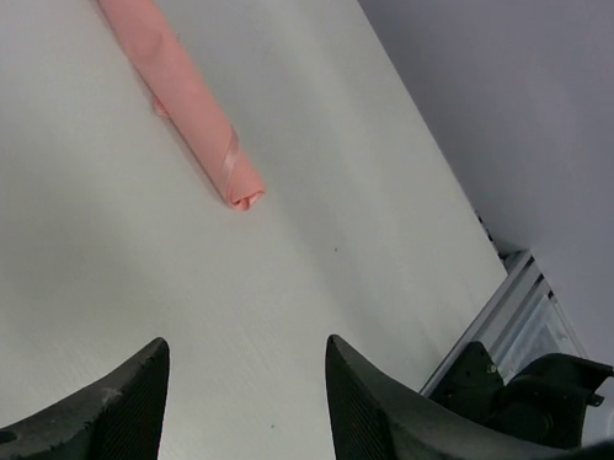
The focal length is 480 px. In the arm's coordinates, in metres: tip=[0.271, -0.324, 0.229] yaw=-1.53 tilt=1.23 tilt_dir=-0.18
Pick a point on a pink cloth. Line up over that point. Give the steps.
Pink cloth: pixel (151, 47)
Where the gripper would land: (80, 388)
Gap right in the image ~ 0.022 m
Gap up in the image ~ 0.267 m
Image right, in the arm's axes = (cos(yaw), sin(yaw)) = (cos(-1.53), sin(-1.53)) = (0.041, -0.999)
Image up, in the arm's axes = (-sin(yaw), cos(yaw)) = (0.999, 0.041)
Move = gap right * image right + gap up * image up = 0.022 * (0.041, -0.999) + 0.267 * (0.999, 0.041) = (0.268, -0.011) m
New position = tip + move = (0.271, -0.324) + (0.268, -0.011) = (0.539, -0.335) m
Distance to move = sqrt(0.268**2 + (-0.011)**2) = 0.268 m
Lined up before moving (within 0.02 m)? 0.268 >= 0.02, so no
